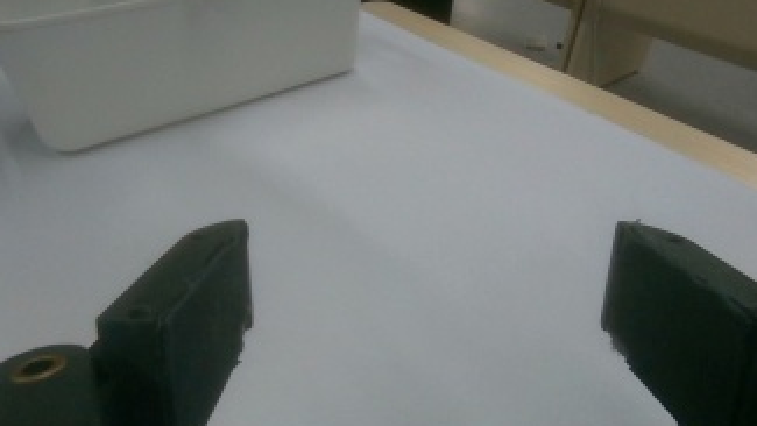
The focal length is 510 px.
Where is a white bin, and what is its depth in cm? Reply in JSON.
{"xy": [133, 47], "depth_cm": 33.5}
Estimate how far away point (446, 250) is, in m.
0.292
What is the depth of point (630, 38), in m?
1.982
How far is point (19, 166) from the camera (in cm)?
33.8
